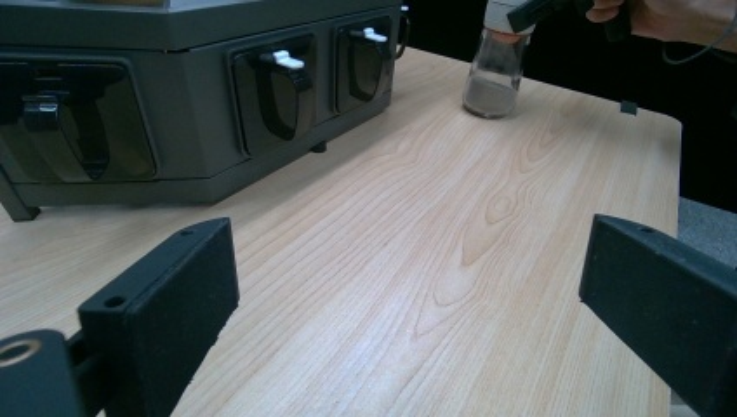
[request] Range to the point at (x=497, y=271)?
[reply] 255 millimeters
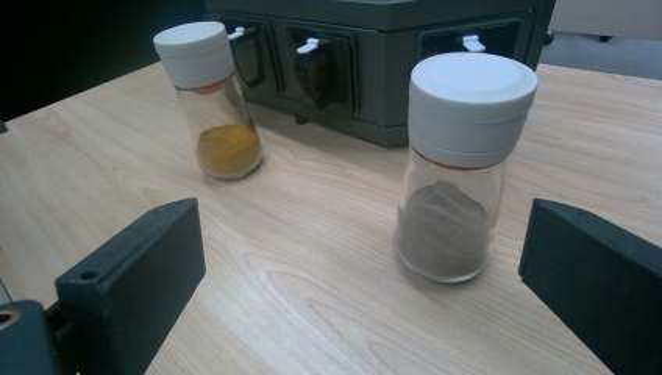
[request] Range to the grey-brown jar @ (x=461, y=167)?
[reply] 170 millimeters
